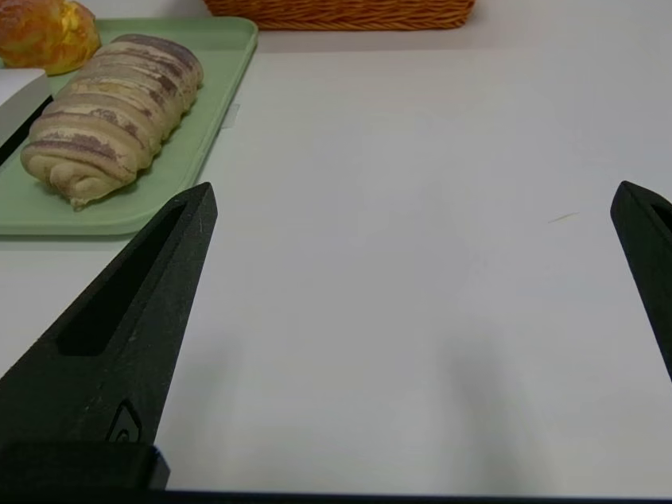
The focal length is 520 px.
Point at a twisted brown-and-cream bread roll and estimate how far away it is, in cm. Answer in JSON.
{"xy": [106, 123], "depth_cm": 26.5}
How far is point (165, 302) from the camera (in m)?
0.089
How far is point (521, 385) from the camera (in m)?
0.196
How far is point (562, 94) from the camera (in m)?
0.349
